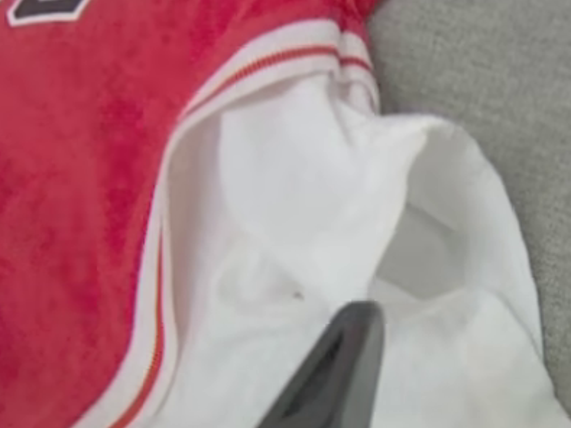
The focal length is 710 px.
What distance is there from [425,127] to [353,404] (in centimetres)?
7.5

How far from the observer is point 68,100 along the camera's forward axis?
21.9cm

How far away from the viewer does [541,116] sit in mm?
163

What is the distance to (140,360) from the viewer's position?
7.54 inches

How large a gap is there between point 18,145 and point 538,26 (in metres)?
0.145

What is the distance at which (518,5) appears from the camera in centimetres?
17.3

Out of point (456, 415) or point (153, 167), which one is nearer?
point (456, 415)

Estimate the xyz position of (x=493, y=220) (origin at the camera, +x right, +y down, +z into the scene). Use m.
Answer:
(0.047, 0.001, 0.158)

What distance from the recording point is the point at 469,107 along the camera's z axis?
172 millimetres

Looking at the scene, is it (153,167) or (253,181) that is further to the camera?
(153,167)

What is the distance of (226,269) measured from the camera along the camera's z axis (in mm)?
179

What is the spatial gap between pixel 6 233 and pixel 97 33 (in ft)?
0.196

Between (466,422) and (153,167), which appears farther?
(153,167)

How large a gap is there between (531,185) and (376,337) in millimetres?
77

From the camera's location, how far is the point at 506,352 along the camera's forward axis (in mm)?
153

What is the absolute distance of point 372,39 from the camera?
0.188 metres

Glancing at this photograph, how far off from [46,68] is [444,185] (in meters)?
0.125

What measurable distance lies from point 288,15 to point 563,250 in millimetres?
87

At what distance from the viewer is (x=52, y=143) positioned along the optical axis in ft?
0.716

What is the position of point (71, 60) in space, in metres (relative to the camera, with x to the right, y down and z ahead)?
(-0.056, -0.041, 0.224)

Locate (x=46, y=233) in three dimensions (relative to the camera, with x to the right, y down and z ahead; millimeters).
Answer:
(-61, 6, 215)
